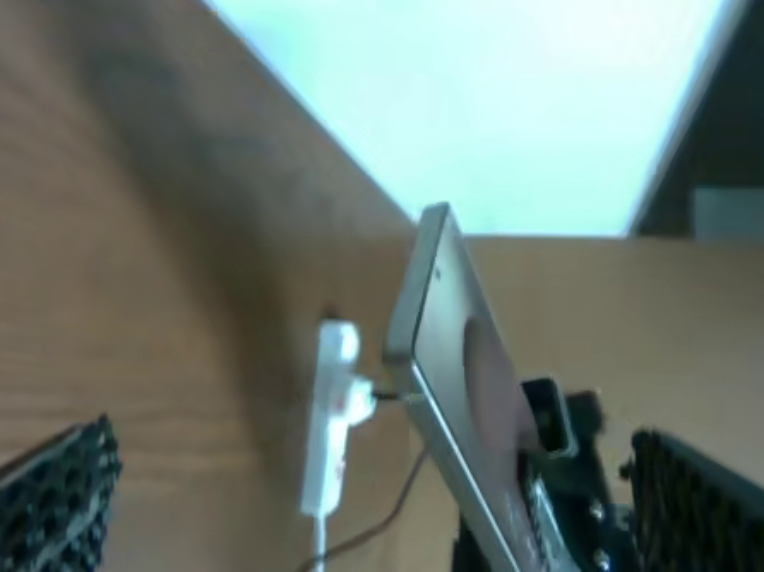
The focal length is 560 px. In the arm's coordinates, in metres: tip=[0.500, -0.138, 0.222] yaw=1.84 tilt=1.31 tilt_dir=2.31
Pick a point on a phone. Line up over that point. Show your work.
Phone: at (449, 341)
Spot straight below the gripper: left of the picture
Error right in the picture ≈ 0.065 m
Error up in the picture ≈ 0.012 m
Picture right, in the arm's axes = (cos(yaw), sin(yaw)) = (cos(1.84), sin(1.84)) = (-0.266, 0.964)
Picture up, in the arm's axes = (-sin(yaw), cos(yaw)) = (-0.964, -0.266)
Move = error right × picture right + error up × picture up = 0.065 × (-0.266, 0.964) + 0.012 × (-0.964, -0.266) = (-0.029, 0.059) m
Goal = tip + move = (0.500, -0.138) + (-0.029, 0.059) = (0.471, -0.079) m
Length of the move = √((-0.029)² + 0.059²) = 0.066 m
Lined up already (within 0.02 m)? 0.066 ≥ 0.02, so no
